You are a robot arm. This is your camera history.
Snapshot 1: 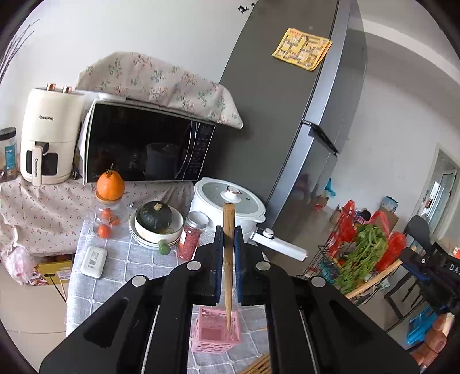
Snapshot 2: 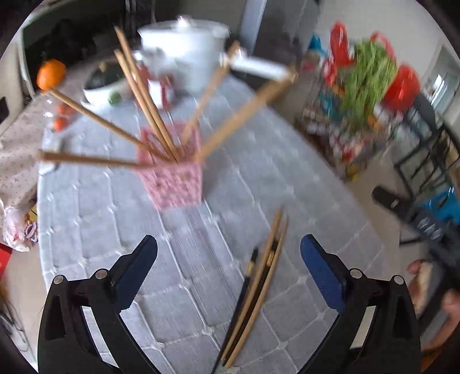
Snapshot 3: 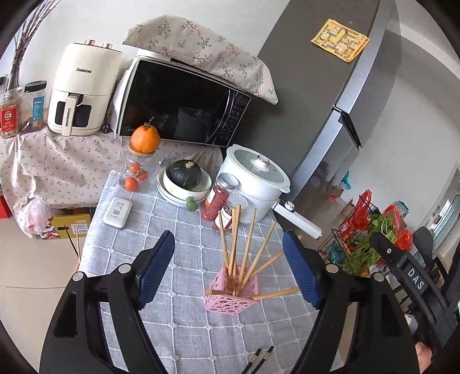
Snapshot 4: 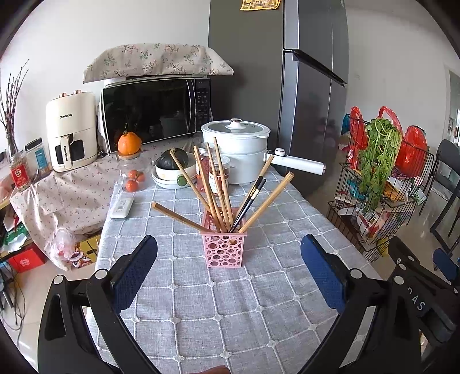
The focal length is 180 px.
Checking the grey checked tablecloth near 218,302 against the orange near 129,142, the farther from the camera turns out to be the orange.
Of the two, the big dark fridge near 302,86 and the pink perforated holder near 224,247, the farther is the big dark fridge.
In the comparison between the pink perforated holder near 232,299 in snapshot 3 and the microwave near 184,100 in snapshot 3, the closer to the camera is the pink perforated holder.
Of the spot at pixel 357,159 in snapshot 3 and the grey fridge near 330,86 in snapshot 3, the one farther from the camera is the spot at pixel 357,159 in snapshot 3.
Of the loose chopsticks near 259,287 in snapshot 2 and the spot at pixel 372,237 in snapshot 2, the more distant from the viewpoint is the spot at pixel 372,237 in snapshot 2.
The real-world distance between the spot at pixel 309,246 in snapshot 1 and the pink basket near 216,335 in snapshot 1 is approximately 141.9 cm.
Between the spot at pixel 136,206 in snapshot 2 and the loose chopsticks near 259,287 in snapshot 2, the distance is 20.9 cm.
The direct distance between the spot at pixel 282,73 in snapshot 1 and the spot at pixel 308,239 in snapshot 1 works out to 147.5 cm.
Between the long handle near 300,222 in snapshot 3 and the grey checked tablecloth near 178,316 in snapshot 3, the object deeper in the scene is the long handle.
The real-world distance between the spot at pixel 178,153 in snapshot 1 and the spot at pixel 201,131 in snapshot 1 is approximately 11.8 cm.
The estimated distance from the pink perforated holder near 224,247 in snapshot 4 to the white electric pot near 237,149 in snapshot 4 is 30.7 cm.
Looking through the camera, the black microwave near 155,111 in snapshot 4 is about 57.6 cm away.
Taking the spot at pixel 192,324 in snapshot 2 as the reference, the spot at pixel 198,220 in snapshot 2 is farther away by 7.9 cm.
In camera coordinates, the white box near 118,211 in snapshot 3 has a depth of 36.7 cm.
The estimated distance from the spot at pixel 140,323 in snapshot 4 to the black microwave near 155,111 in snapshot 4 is 64.6 cm.
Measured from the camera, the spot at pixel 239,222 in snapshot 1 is 47.1 cm away.
